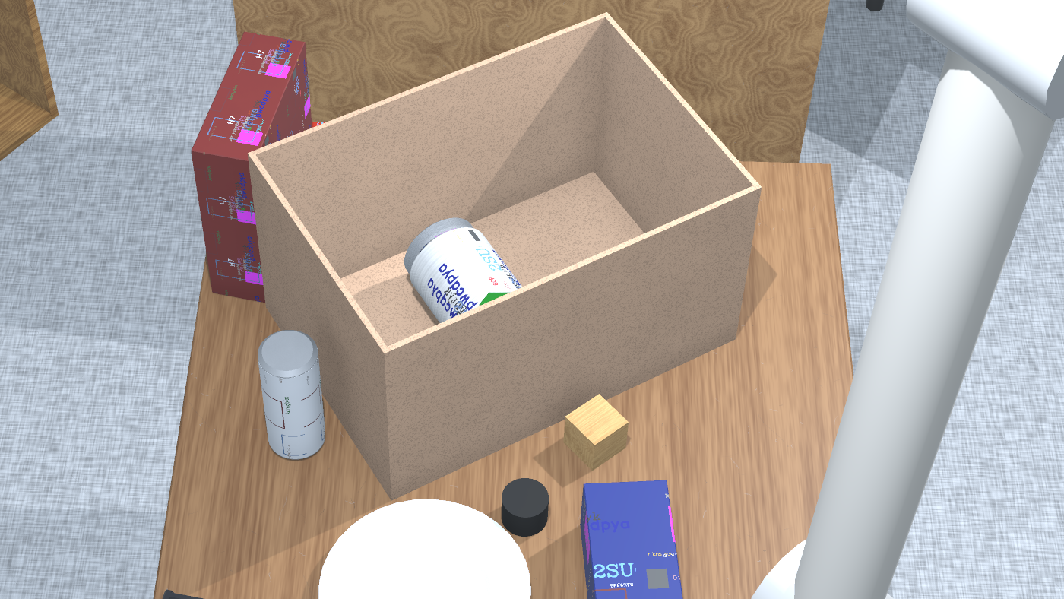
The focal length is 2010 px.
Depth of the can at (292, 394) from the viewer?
1.78 m
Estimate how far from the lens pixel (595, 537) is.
1.74 m
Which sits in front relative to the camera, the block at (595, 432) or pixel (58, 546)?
the block at (595, 432)
